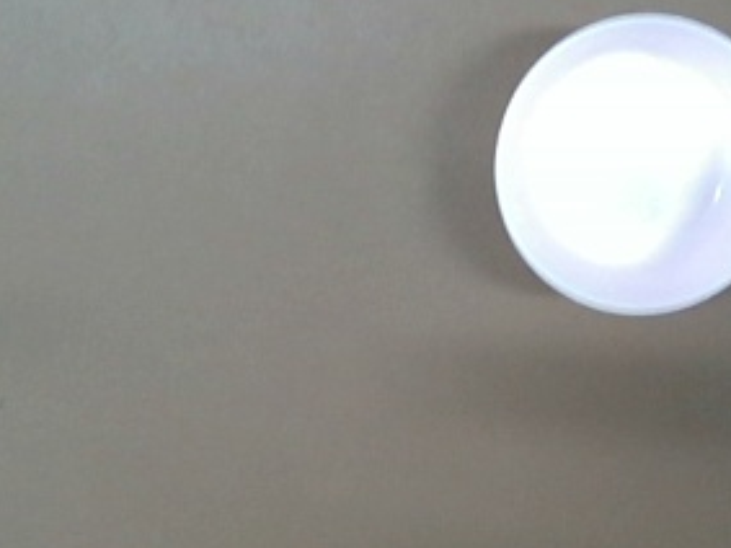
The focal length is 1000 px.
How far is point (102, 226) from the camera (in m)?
0.458
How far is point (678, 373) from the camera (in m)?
0.463
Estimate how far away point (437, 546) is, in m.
0.479
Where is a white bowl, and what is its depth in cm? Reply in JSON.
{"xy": [644, 138], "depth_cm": 43.3}
